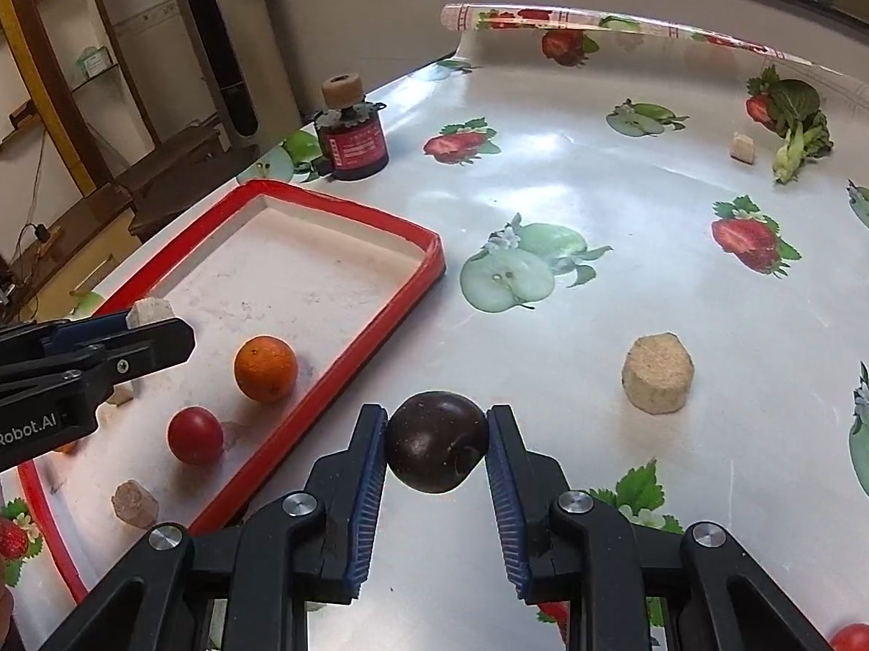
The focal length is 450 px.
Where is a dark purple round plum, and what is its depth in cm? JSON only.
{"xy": [435, 437], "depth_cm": 10.9}
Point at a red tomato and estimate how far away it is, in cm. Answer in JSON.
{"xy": [194, 431], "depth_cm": 20.5}
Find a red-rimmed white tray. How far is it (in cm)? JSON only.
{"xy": [320, 271], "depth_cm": 30.9}
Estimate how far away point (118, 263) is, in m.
1.47
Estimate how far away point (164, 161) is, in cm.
130.5
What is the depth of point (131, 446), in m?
0.23
